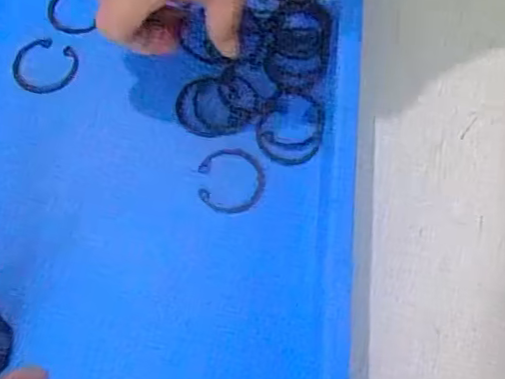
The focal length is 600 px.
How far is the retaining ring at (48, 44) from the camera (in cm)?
34.6
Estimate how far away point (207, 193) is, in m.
0.320
